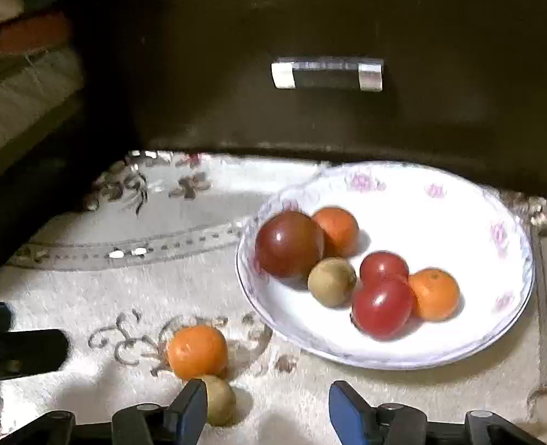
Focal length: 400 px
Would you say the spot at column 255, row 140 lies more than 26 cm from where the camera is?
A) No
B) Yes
B
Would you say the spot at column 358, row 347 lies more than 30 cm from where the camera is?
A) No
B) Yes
A
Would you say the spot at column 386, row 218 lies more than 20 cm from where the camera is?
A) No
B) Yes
B
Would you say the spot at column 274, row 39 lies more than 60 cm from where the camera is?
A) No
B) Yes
A
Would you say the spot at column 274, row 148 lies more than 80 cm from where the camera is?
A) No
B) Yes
A
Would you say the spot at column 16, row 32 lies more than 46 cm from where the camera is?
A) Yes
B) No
B
